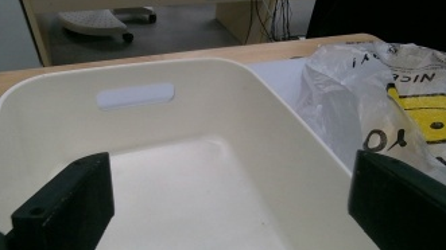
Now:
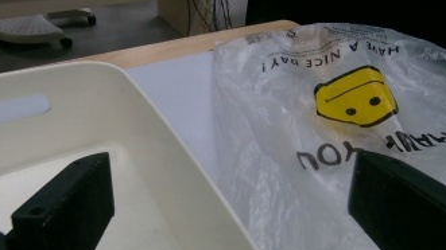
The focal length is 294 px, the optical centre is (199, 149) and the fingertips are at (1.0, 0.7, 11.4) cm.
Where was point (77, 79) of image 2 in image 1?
[203, 74]
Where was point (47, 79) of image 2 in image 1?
[178, 71]
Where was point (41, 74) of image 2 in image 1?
[174, 66]
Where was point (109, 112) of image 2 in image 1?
[223, 107]
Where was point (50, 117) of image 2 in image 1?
[171, 106]
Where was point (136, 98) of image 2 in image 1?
[263, 97]
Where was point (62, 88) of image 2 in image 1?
[188, 80]
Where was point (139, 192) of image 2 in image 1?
[243, 187]
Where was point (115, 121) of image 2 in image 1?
[226, 116]
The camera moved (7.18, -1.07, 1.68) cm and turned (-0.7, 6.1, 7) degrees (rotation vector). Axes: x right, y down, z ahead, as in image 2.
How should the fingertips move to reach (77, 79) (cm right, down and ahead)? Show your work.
In image 1: (203, 74)
Lens distortion: small
Corrected for the turn = (203, 74) rotated by (0.7, -6.1, -7) degrees = (162, 72)
Disparity in x = 162 - 77 = 85 px
Pixels from centre = 162 - 199 = -37 px
Depth = (focal length * move right - pixels from centre * move ahead) / disparity = (294 * 7.18 - (-37) * 1.68) / 85 = (2110.92 - (-62.16)) / 85 = 2173.08 / 85 = 25.6 cm
Right of the camera = (x - centre x) * depth / focal length = (77 - 199) * 25.6 / 294 = -10.6 cm
Down from the camera = (y - centre y) * depth / focal length = (79 - 149) * 25.6 / 294 = -6.1 cm
From the fingertips = (right, down, depth) - fingertips = (-10.6, -6.1, 25.6) - (1.0, 0.7, 11.4) = (-11.6, -6.8, 14.2) cm
Between the fingers? no
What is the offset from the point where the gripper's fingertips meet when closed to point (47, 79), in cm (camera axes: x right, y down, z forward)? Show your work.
In image 1: (178, 71)
Lens distortion: small
Corrected for the turn = (178, 71) rotated by (0.7, -6.1, -7) degrees = (136, 71)
Disparity in x = 136 - 47 = 89 px
Pixels from centre = 136 - 199 = -63 px
Depth = (focal length * move right - pixels from centre * move ahead) / disparity = (294 * 7.18 - (-63) * 1.68) / 89 = (2110.92 - (-105.84)) / 89 = 2216.76 / 89 = 24.9 cm
Right of the camera = (x - centre x) * depth / focal length = (47 - 199) * 24.9 / 294 = -12.9 cm
Down from the camera = (y - centre y) * depth / focal length = (79 - 149) * 24.9 / 294 = -5.9 cm
From the fingertips = (right, down, depth) - fingertips = (-12.9, -5.9, 24.9) - (1.0, 0.7, 11.4) = (-13.9, -6.6, 13.5) cm
Between the fingers? no
